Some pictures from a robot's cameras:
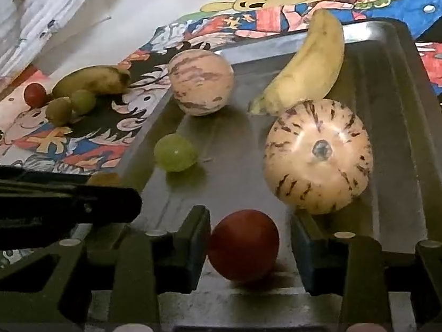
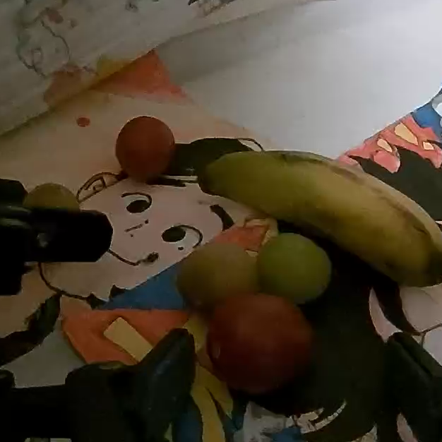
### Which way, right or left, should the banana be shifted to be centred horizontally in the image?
left

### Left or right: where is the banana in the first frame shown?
right

